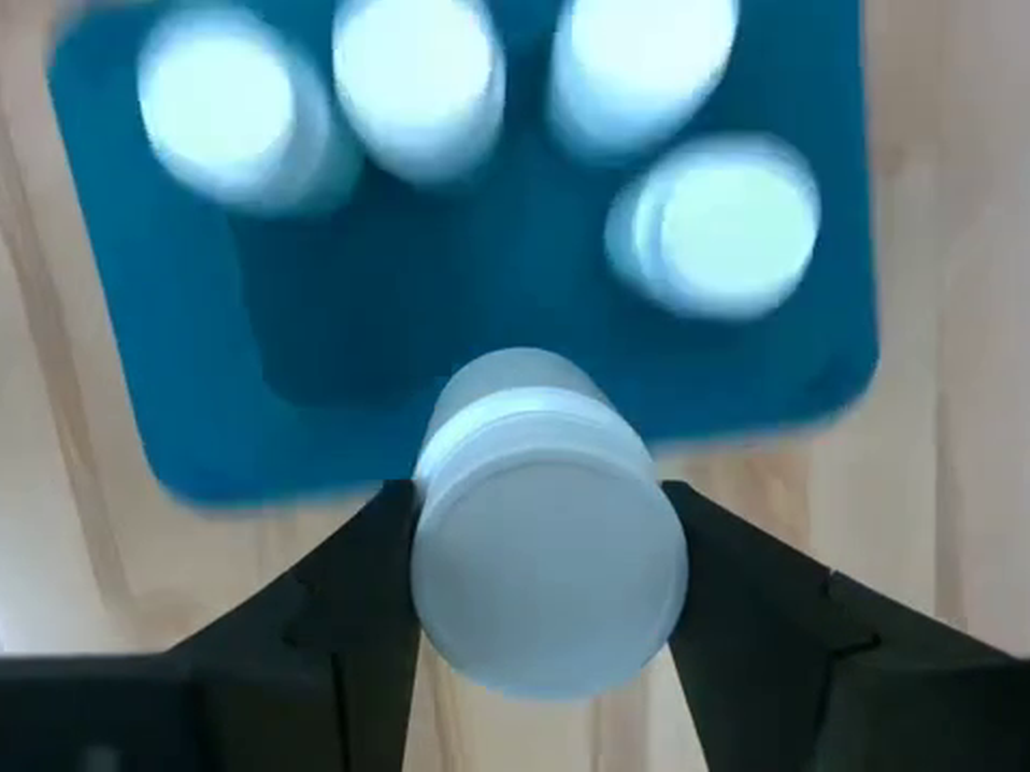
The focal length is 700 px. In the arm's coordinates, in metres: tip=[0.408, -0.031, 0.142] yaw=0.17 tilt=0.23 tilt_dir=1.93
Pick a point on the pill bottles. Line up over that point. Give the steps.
Pill bottles: at (547, 545)
Where the gripper would land: (538, 513)
Gap right in the image ≈ 0.001 m
Gap up in the image ≈ 0.003 m
Image right, in the arm's axes = (cos(yaw), sin(yaw)) = (cos(0.17), sin(0.17)) = (0.986, 0.169)
Image up, in the arm's axes = (-sin(yaw), cos(yaw)) = (-0.169, 0.986)
Move = gap right · image right + gap up · image up = 0.001 · (0.986, 0.169) + 0.003 · (-0.169, 0.986) = (0.000, 0.003) m
Goal = tip + move = (0.408, -0.031) + (0.000, 0.003) = (0.408, -0.028) m
Length of the move = √(0.000² + 0.003²) = 0.003 m
Lined up before the move (within 0.02 m)? 0.003 < 0.02, so yes
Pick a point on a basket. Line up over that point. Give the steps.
Basket: at (491, 321)
Where the gripper would land: (538, 513)
Gap right in the image ≈ -0.010 m
Gap up in the image ≈ 0.028 m
Image right, in the arm's axes = (cos(yaw), sin(yaw)) = (cos(0.17), sin(0.17)) = (0.986, 0.169)
Image up, in the arm's axes = (-sin(yaw), cos(yaw)) = (-0.169, 0.986)
Move = gap right · image right + gap up · image up = -0.010 · (0.986, 0.169) + 0.028 · (-0.169, 0.986) = (-0.015, 0.026) m
Goal = tip + move = (0.408, -0.031) + (-0.015, 0.026) = (0.393, -0.005) m
Length of the move = √((-0.015)² + 0.026²) = 0.030 m
Lined up before the move (within 0.02 m)? 0.030 ≥ 0.02, so no
